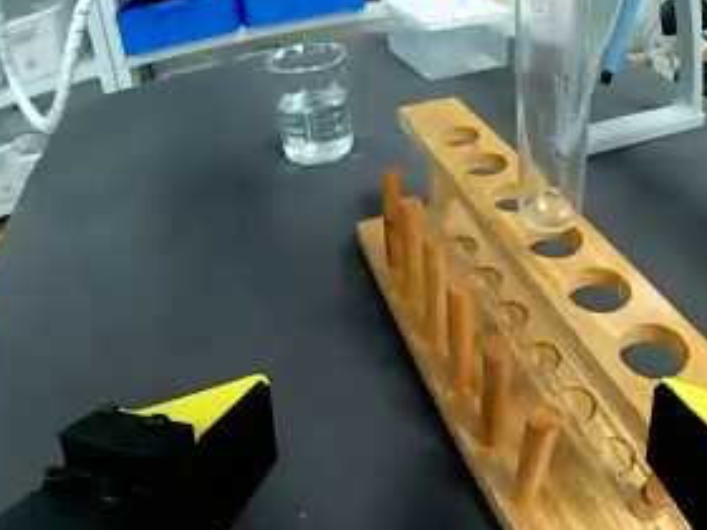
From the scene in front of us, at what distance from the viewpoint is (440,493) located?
0.204 m

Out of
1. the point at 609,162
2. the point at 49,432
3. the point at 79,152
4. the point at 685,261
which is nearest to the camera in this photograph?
the point at 49,432

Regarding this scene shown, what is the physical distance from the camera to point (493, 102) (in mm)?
472

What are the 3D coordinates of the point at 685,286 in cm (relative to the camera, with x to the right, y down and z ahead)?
(18.6, 1.7, 26.0)

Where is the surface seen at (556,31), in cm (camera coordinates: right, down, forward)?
(5.6, -6.7, 13.3)

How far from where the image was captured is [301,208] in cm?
37.7

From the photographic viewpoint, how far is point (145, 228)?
1.257 ft

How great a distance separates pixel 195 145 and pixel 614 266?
0.410 metres

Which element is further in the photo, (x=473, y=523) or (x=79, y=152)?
(x=79, y=152)

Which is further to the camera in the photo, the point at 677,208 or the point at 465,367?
the point at 677,208

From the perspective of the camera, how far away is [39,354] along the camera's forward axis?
0.962 feet

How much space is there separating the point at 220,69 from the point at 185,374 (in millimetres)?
493

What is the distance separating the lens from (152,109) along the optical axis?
1.869ft

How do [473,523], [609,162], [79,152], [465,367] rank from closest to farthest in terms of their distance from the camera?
[473,523] → [465,367] → [609,162] → [79,152]

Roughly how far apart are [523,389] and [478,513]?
0.190 ft

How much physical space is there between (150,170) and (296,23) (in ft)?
4.514

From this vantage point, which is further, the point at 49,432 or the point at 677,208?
the point at 677,208

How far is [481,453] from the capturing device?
0.199 m

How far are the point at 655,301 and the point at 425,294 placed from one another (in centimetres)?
10.6

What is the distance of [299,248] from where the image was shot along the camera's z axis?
341 mm

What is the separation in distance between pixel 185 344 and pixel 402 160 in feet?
0.722

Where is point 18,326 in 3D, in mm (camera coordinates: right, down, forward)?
(-233, 49, 314)

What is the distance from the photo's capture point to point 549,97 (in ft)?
0.485
